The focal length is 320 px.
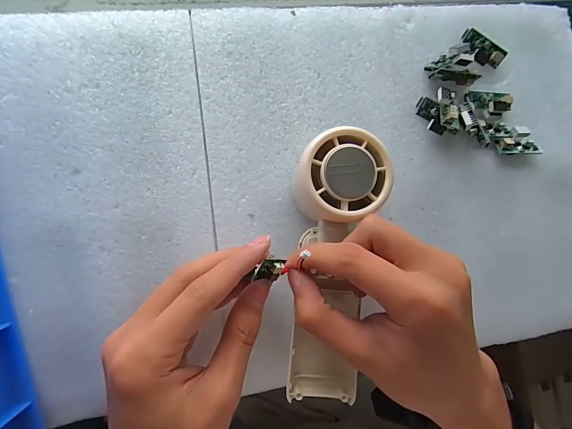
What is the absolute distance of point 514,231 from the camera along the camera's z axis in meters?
0.261

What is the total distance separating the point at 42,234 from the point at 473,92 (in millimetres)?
334

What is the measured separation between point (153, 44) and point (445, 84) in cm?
22.6

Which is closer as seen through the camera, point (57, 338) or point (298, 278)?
point (298, 278)

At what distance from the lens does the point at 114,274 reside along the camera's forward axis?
0.214 m

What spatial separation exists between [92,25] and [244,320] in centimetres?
22.2

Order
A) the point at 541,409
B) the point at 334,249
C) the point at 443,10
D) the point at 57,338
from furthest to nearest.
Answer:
1. the point at 541,409
2. the point at 443,10
3. the point at 57,338
4. the point at 334,249

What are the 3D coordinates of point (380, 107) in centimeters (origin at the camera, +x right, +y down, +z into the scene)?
(7.3, -8.2, 24.7)

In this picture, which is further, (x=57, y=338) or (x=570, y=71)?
(x=570, y=71)

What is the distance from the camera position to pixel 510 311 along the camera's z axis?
0.840 feet

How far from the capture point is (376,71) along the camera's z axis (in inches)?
9.81

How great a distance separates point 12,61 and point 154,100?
9.3 centimetres

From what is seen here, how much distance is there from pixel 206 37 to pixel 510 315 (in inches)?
12.40

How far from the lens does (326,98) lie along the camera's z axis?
242 mm

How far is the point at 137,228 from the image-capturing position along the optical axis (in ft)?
0.713

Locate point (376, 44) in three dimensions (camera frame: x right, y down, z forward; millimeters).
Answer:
(71, -133, 251)

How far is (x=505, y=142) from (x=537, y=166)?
0.125ft

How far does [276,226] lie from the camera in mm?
231

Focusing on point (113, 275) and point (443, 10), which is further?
point (443, 10)

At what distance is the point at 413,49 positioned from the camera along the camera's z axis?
25.6 cm

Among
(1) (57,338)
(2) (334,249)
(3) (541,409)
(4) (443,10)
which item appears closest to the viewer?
(2) (334,249)

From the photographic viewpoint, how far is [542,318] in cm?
26.0

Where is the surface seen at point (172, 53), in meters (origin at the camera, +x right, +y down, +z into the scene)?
(-0.080, -0.114, 0.226)
